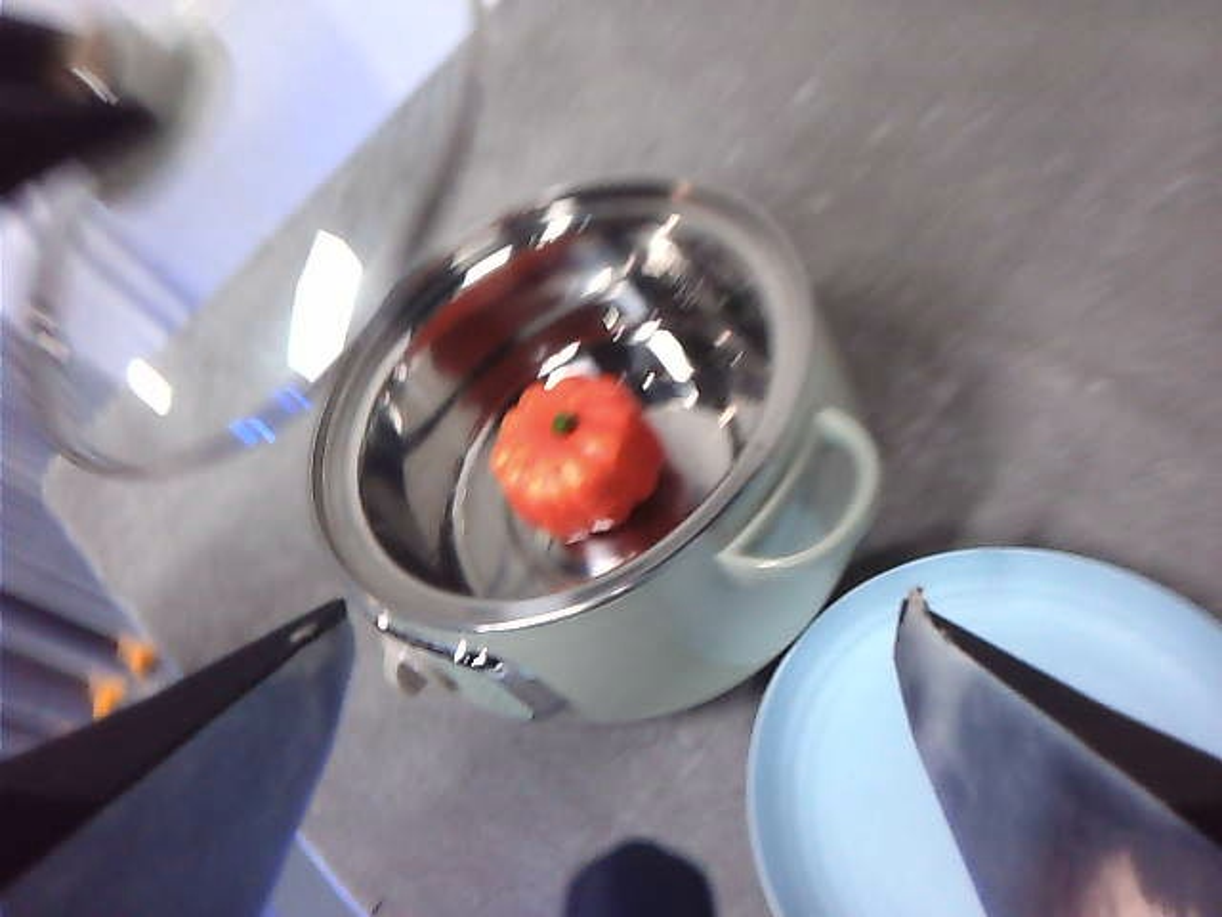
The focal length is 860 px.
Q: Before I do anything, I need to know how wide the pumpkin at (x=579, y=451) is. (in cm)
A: 7.4 centimetres
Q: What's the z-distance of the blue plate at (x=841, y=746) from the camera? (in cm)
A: 37.3 centimetres
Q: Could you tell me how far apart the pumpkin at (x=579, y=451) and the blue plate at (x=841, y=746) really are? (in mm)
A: 171 millimetres
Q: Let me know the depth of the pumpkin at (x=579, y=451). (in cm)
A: 38.8 centimetres
